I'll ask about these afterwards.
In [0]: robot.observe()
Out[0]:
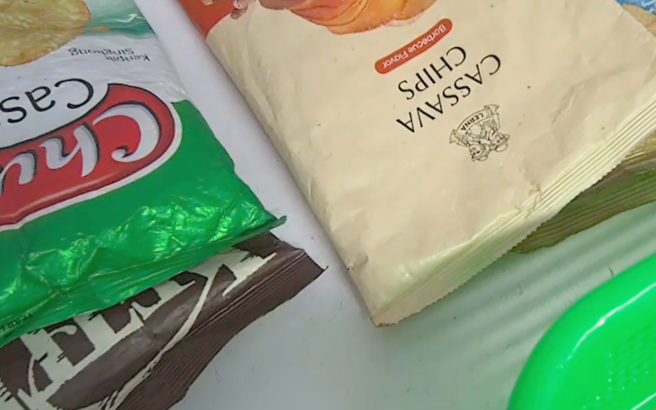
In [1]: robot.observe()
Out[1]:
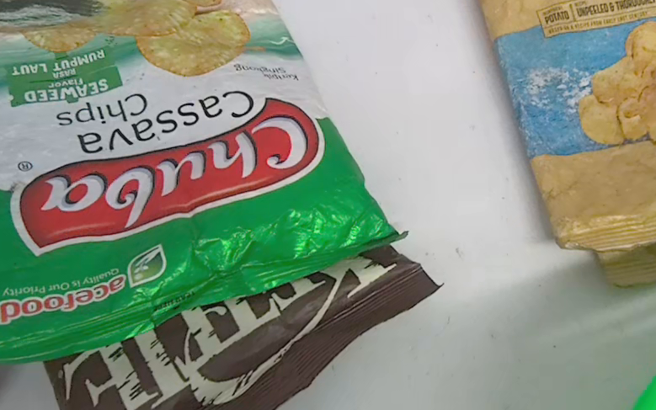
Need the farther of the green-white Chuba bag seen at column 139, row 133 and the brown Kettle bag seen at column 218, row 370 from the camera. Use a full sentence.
Looking at the green-white Chuba bag seen at column 139, row 133 and the brown Kettle bag seen at column 218, row 370, the one further back is the green-white Chuba bag.
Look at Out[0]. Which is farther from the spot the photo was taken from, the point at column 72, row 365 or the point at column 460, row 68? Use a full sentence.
Checking the point at column 72, row 365 against the point at column 460, row 68, the farther from the camera turns out to be the point at column 460, row 68.
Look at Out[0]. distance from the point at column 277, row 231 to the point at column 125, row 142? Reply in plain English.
Straight-line distance, the point at column 277, row 231 to the point at column 125, row 142: 8.4 centimeters.
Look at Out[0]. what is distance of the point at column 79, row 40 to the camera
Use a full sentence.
The z-distance from the camera to the point at column 79, row 40 is 33.4 centimeters.
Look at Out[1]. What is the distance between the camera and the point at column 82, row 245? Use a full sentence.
The picture puts the point at column 82, row 245 at a depth of 28.8 centimeters.
